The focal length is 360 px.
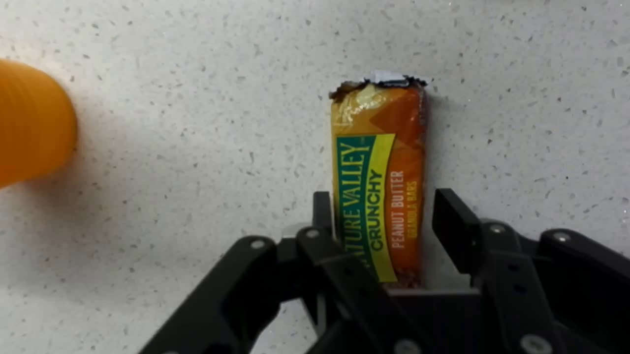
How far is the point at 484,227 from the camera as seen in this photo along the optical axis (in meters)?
0.122

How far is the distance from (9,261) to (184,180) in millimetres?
115

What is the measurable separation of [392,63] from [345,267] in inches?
4.29

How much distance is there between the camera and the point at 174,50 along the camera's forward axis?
6.88 inches

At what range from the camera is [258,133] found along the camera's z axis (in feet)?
0.588

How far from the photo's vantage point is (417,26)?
0.542 ft

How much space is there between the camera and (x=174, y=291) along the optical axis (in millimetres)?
198

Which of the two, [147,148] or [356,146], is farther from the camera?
[147,148]

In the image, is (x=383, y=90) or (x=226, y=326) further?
(x=383, y=90)

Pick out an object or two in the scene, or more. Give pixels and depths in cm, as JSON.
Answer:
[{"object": "orange paper cup", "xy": [32, 123], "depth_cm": 15.8}]

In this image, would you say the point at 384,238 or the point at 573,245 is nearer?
the point at 573,245

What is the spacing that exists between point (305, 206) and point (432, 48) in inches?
3.84

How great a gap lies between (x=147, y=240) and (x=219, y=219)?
0.138ft

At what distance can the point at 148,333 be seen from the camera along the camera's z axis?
20.3 centimetres

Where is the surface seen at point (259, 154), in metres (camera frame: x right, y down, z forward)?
(-0.030, -0.009, 0.181)

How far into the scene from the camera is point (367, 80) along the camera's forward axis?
15.0cm

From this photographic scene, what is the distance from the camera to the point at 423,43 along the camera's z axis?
6.54 inches

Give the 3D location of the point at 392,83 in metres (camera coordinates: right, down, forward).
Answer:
(0.031, -0.037, 0.149)
